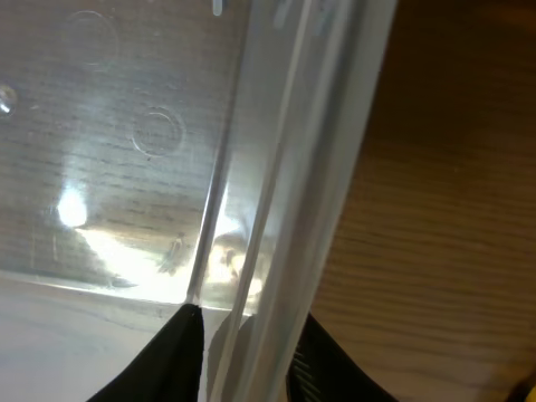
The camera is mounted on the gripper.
### Which way must you shift to be aligned with the container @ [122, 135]: left or right? Tell me briefly.
Hmm, left.

### Up or down, and how much, to bring the fingers in line with the container in the wrist camera picture? Tell me briefly.
1.3 in up in the wrist view.

### Moving forward 2 in along where it's aimed, does the hand stay short of the container? Yes or no?
Yes.

